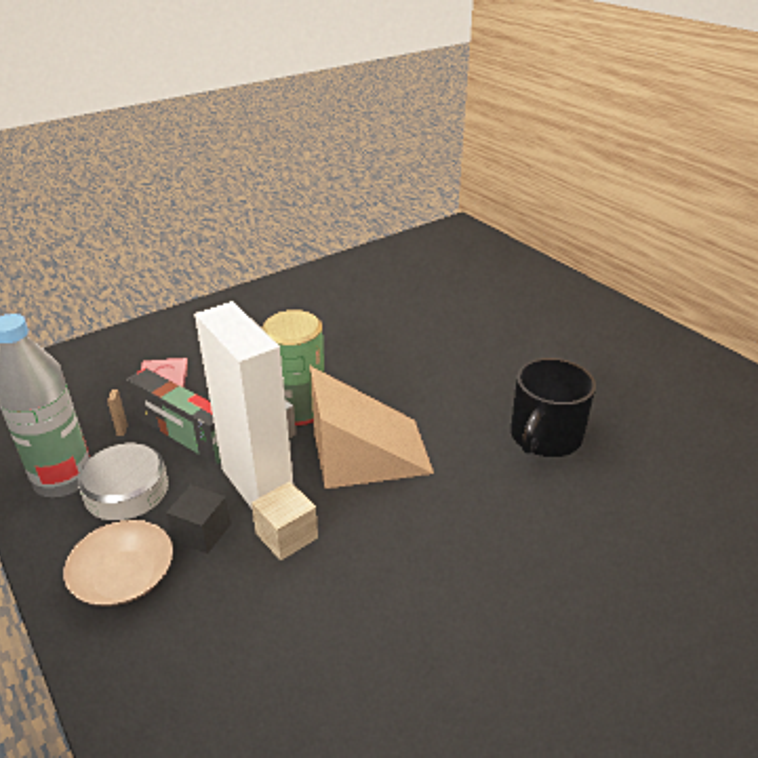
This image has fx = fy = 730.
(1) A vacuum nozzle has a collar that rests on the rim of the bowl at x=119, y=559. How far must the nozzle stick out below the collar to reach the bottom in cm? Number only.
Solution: 2
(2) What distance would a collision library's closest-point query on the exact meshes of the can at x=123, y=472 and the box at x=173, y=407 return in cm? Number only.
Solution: 4
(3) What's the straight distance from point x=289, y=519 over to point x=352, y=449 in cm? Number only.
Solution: 10
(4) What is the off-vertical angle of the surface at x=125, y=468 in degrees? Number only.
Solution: 90
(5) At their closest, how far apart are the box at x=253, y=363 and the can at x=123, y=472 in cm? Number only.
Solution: 6
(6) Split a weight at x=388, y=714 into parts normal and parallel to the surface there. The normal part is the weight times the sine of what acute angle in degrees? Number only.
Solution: 90
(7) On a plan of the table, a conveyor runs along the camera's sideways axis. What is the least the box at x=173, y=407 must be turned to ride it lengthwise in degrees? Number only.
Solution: 36
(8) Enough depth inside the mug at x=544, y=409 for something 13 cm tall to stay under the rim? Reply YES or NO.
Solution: NO
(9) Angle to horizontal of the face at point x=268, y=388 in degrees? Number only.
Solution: 90
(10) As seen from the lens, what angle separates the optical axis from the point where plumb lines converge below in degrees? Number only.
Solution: 53
